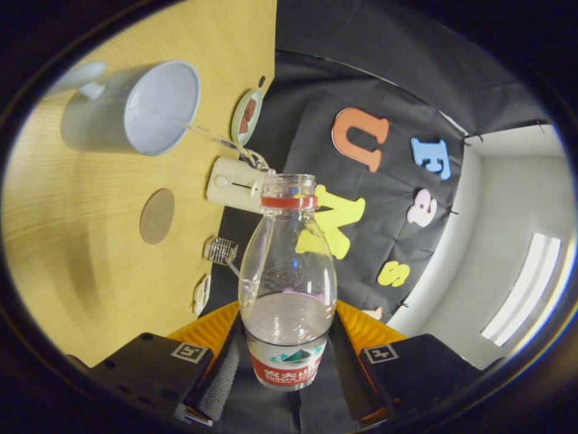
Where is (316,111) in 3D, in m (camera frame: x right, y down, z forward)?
(0.121, -0.536, 0.753)

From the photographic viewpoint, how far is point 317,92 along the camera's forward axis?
725 millimetres

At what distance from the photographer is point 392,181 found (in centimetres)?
92.5

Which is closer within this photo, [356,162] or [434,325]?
[356,162]

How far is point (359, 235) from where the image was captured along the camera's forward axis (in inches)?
38.41

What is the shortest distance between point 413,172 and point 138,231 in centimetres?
121.2

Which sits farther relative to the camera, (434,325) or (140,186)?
(434,325)

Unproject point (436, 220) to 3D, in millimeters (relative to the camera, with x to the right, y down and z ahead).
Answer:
(1009, 19, 1072)

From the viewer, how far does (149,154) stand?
8.2 cm

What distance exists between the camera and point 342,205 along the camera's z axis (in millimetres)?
905

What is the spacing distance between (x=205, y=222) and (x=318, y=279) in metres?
0.546

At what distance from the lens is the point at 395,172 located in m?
0.912

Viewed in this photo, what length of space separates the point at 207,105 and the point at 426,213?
4.194 feet

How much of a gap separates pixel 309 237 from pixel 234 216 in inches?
29.84

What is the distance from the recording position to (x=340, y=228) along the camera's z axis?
94.0 cm

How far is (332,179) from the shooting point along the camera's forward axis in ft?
2.815

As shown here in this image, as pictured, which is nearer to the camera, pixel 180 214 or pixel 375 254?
pixel 180 214

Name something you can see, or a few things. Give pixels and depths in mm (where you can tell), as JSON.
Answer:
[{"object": "white mug", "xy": [136, 108]}, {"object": "round brown coaster", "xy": [157, 216], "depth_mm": 289}, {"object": "clear plastic bottle", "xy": [288, 271]}, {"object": "wooden table", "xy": [77, 241]}, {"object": "small dish", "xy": [245, 115]}]
